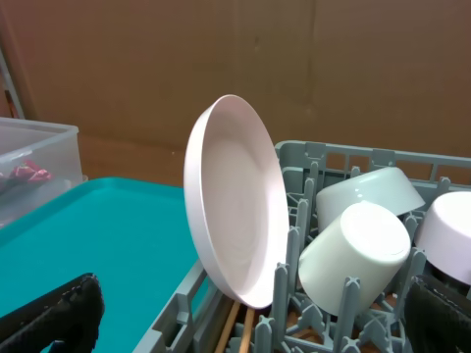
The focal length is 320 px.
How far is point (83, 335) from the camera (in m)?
0.086
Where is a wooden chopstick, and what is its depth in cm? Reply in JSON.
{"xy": [230, 323], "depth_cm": 26.8}
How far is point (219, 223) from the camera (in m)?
0.267
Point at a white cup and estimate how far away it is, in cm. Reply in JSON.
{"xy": [360, 248], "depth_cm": 22.9}
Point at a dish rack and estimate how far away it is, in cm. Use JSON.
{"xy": [183, 331], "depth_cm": 20.4}
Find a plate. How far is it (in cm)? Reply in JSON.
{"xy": [236, 204], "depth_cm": 30.2}
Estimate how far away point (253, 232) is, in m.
0.315
